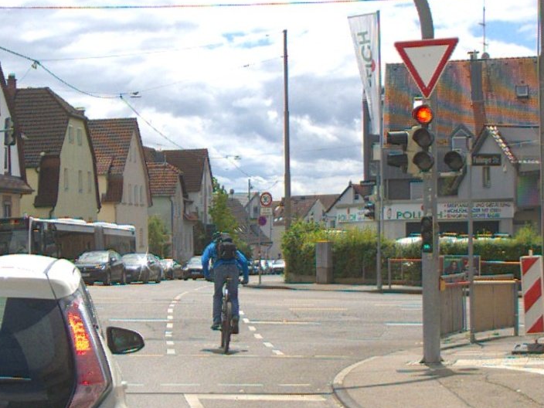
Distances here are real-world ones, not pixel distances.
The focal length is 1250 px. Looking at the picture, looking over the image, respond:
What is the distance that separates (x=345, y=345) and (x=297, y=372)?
191 inches

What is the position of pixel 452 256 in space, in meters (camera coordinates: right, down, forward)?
(6.04, 1.68, 42.94)

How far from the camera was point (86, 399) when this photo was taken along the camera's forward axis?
4.78 metres

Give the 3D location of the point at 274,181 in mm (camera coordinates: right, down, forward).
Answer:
(124, -873, 52740)

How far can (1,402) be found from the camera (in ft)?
15.3

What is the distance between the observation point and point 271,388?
1409 centimetres

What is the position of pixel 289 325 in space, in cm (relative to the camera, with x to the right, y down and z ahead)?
(35, 238, 2567)

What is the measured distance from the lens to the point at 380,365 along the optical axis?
639 inches

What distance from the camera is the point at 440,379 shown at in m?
14.1

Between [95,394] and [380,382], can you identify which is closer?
[95,394]

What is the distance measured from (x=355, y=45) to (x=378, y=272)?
11.4m

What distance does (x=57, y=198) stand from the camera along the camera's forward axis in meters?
74.3

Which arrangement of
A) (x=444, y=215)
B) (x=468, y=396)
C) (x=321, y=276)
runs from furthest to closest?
(x=444, y=215)
(x=321, y=276)
(x=468, y=396)

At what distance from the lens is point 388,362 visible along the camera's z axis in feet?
55.1

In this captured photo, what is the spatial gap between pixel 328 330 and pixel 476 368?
947cm

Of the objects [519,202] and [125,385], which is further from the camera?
[519,202]

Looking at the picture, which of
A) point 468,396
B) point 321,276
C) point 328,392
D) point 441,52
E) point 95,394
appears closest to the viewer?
point 95,394

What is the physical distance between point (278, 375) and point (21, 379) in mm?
10813

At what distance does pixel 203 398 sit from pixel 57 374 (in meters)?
8.13

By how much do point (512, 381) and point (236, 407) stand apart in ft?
10.1

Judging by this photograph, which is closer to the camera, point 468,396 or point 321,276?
point 468,396

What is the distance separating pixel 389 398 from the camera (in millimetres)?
12624

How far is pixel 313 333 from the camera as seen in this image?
23.6 meters
